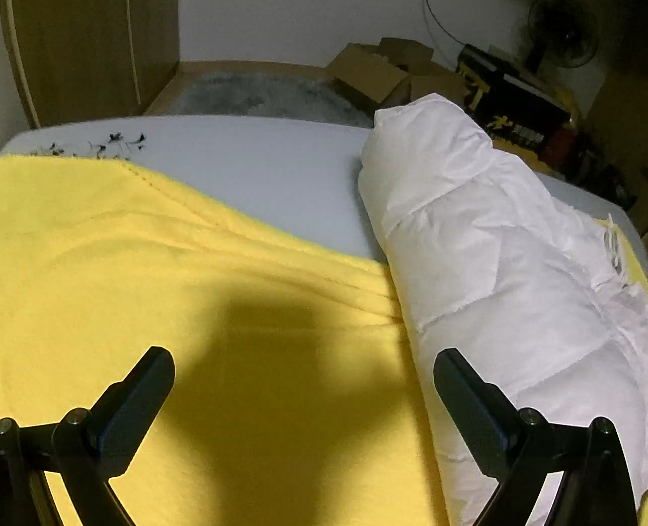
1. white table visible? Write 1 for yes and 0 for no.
1
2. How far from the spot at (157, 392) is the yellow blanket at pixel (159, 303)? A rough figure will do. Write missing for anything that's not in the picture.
13 centimeters
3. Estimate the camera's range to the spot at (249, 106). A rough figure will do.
106 centimeters
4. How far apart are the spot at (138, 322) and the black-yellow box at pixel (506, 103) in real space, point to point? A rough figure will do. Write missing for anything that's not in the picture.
156 centimeters
